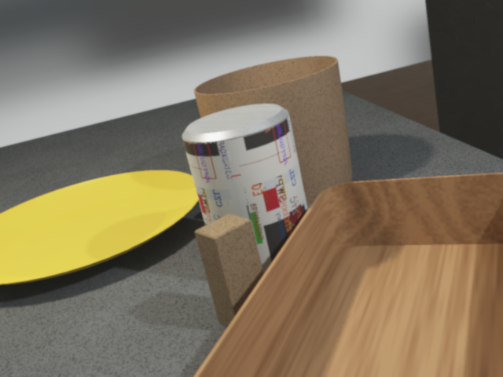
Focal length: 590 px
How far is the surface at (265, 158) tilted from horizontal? 90°.
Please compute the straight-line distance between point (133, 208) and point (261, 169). 25.5 centimetres.
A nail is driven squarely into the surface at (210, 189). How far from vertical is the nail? 90°.
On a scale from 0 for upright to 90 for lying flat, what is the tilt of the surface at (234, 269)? 0°.
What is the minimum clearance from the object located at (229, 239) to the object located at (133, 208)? 12.0 centimetres.
